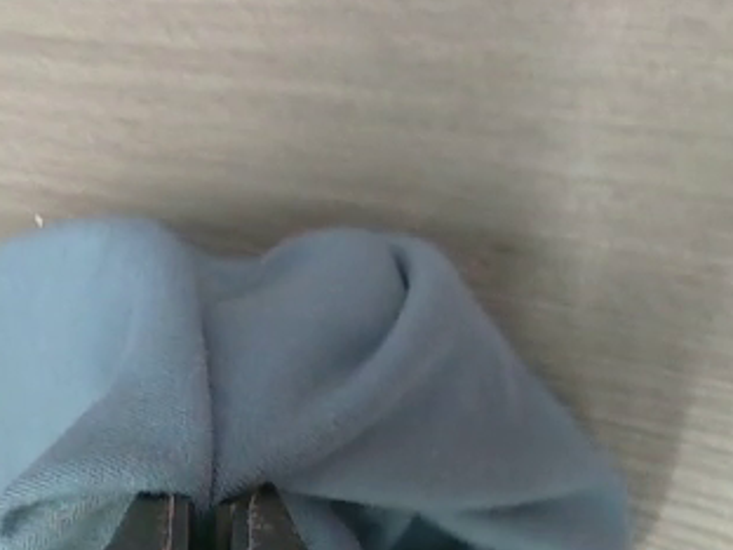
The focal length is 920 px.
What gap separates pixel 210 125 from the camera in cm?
29.5

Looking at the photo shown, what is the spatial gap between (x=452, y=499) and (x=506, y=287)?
0.325ft

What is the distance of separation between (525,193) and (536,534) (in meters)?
0.10

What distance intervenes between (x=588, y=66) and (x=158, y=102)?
132mm

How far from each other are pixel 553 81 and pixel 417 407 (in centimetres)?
12.0

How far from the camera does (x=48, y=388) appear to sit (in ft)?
0.90

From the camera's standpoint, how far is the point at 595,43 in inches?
10.10

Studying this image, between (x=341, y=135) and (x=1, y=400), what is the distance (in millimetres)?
136

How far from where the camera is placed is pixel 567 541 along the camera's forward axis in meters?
0.22

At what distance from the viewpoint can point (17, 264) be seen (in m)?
0.28

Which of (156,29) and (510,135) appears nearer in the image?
(510,135)

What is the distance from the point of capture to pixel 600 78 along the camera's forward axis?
0.841ft

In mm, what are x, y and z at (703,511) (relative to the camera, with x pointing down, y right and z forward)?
(63, 89, 252)

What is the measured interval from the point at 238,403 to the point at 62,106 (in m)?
0.21

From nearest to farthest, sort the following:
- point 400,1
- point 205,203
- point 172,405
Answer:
point 172,405
point 400,1
point 205,203

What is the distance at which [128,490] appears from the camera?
12.2 centimetres

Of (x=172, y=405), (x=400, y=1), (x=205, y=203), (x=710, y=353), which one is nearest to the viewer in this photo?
(x=172, y=405)

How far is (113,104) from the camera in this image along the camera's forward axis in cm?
30.6

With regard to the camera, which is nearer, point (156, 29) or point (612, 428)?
point (612, 428)

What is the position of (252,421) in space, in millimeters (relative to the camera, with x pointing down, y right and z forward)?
(22, -17, 137)

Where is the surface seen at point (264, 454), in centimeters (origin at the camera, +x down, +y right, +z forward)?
(2.7, -1.5, 13.4)

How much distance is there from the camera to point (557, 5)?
259 mm

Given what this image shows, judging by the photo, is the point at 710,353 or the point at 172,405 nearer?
the point at 172,405
